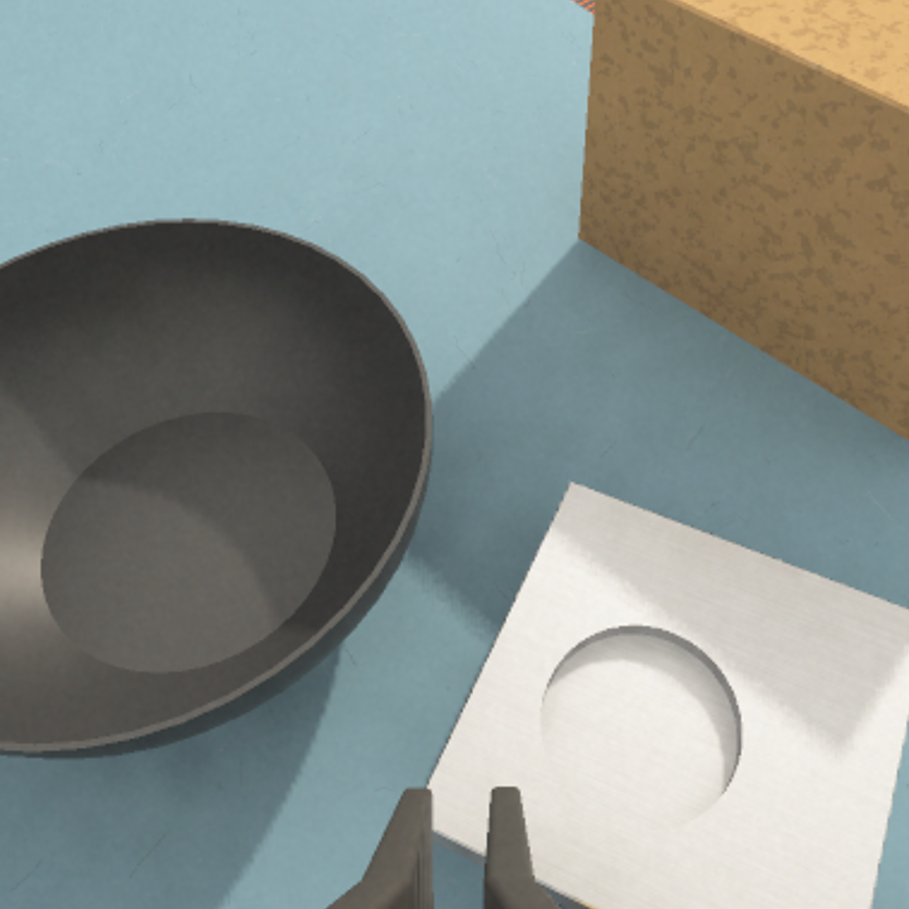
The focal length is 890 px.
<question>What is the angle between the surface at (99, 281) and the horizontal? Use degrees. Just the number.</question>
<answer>73</answer>
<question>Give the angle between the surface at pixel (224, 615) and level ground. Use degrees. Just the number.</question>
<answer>0</answer>
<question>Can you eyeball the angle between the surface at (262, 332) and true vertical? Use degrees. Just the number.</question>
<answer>38</answer>
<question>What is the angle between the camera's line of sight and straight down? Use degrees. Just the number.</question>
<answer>32</answer>
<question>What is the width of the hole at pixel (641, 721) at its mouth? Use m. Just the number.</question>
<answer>0.04</answer>
